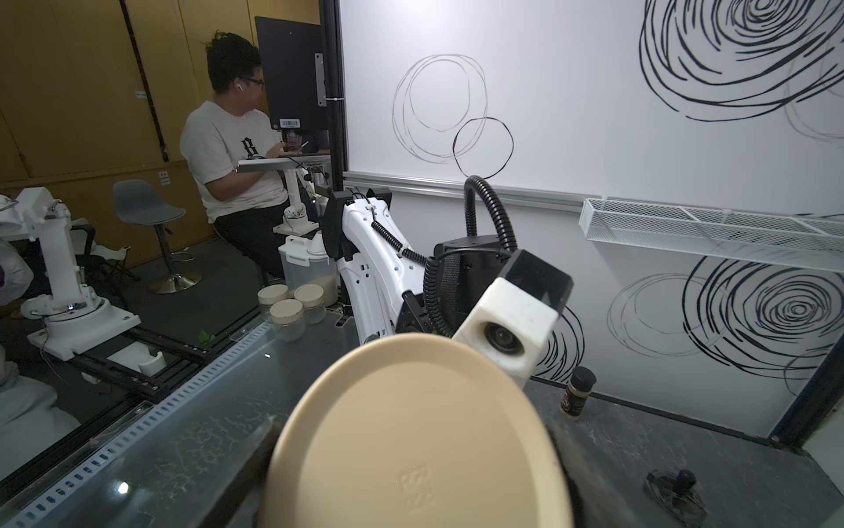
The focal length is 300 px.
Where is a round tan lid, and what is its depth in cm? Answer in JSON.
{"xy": [414, 441], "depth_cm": 7.7}
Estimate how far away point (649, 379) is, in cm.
66.9
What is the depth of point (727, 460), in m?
0.539
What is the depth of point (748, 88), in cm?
45.6
